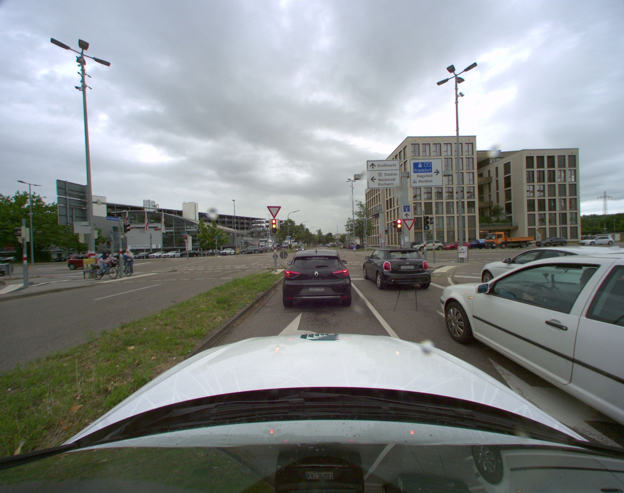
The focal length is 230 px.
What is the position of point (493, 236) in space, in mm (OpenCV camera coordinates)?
(28606, -1287, 37675)

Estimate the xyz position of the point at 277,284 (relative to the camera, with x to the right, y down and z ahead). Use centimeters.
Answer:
(-152, 151, 913)

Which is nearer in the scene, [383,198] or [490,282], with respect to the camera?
[490,282]

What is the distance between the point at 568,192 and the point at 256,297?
83.2m

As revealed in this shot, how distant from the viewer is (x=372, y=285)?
885 centimetres

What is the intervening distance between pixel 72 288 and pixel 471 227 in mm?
67325

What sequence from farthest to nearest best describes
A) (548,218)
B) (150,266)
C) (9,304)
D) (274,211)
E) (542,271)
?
(548,218)
(150,266)
(274,211)
(9,304)
(542,271)

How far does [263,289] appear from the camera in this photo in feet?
24.7

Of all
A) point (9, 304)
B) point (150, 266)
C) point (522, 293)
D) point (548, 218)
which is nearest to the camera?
point (522, 293)

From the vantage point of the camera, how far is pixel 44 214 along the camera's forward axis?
143ft

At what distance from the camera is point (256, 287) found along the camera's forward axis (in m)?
7.78

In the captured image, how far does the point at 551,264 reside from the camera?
2.41 m

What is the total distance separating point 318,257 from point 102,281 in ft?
43.2

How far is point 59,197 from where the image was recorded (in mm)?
14797

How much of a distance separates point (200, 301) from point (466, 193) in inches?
2581

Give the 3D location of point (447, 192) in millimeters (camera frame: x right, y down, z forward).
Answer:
(31801, -12531, 56729)

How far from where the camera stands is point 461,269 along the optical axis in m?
13.3

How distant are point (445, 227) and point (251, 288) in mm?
59152

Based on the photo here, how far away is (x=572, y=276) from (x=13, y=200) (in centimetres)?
7160

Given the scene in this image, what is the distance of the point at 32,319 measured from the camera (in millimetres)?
5522

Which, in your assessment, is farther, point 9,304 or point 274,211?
point 274,211

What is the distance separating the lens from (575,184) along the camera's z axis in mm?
57849

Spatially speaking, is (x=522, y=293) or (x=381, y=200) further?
(x=381, y=200)
